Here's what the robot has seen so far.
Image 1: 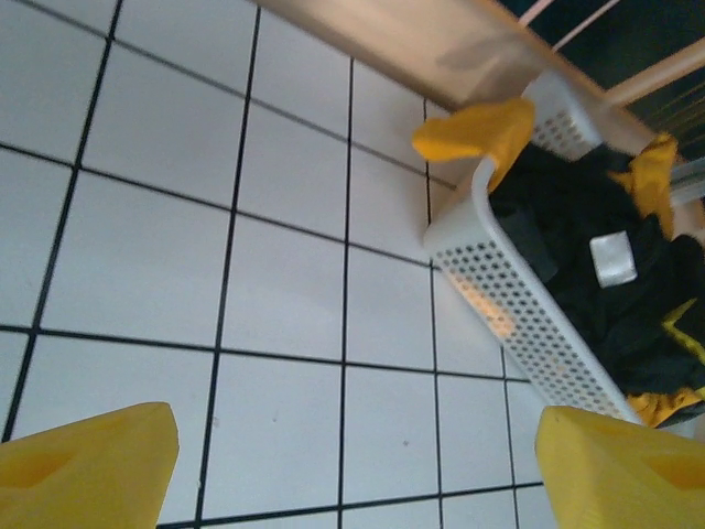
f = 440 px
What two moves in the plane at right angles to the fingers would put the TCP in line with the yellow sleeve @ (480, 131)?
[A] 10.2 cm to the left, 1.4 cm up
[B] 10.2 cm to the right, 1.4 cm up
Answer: B
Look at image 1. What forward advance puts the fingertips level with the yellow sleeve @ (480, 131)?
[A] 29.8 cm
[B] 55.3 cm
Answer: A
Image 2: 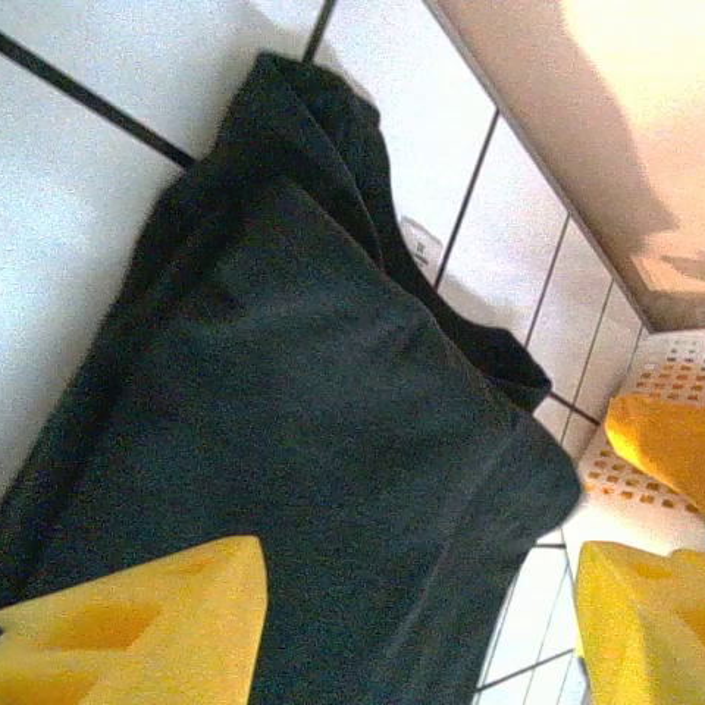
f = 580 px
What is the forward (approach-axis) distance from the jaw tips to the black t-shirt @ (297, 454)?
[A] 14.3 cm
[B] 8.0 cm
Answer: B
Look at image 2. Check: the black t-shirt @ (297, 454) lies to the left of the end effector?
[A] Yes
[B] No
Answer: A
